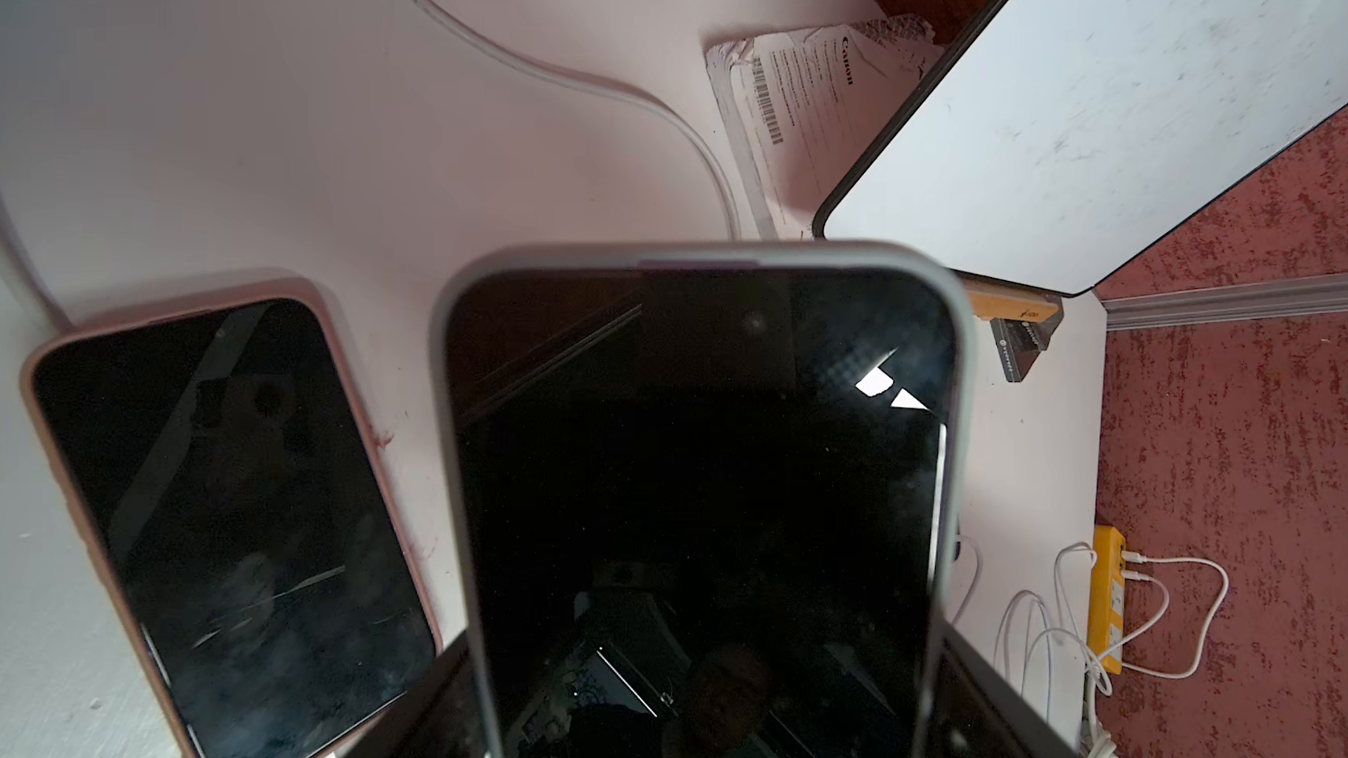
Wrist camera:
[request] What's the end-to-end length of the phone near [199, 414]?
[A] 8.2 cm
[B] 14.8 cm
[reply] [B]
